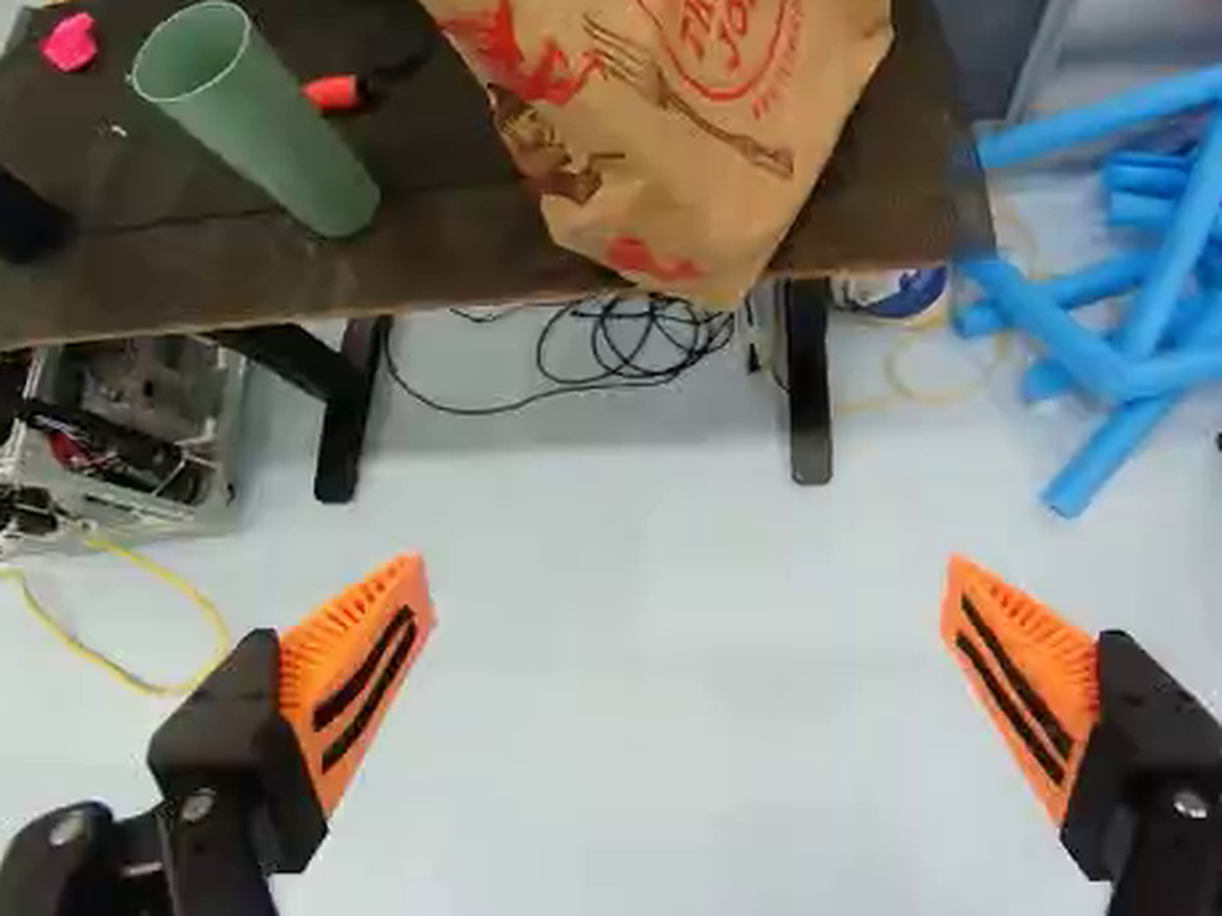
Q1. will need to grip the green cup at (232, 78), how wide is it
A1. 7.7 cm

Q2. what depth is the dark cup at (19, 227) at
A2. 58.7 cm

